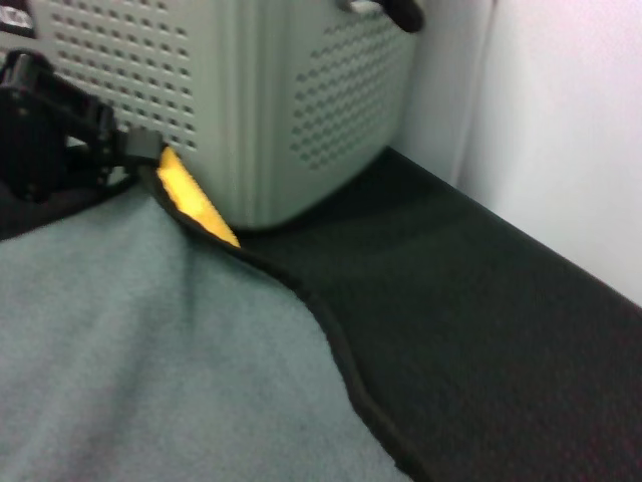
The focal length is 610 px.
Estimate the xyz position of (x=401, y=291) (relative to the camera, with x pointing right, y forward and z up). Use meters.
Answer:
(0.042, 0.340, -0.027)

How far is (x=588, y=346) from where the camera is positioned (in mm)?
322

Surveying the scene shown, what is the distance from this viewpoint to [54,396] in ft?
0.809

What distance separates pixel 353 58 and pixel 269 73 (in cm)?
7.2

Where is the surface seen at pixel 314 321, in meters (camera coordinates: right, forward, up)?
(-0.007, 0.308, -0.040)

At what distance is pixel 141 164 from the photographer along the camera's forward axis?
0.330 metres

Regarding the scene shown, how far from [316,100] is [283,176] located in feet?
0.150

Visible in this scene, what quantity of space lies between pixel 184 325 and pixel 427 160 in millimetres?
302

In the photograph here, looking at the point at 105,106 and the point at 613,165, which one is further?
the point at 613,165

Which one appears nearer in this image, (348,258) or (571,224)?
(348,258)

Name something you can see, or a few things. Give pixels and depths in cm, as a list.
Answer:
- yellow-orange reverse [192, 201]: 32.9 cm
- white wall [562, 132]: 42.1 cm

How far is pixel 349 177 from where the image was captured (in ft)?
1.378

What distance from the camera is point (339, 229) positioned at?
1.260 ft

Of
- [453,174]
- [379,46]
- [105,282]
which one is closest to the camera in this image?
[105,282]

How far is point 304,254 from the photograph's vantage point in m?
0.357

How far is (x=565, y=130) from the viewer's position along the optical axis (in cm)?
41.9

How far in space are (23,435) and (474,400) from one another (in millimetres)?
188

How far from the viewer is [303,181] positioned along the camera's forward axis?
36.6 cm
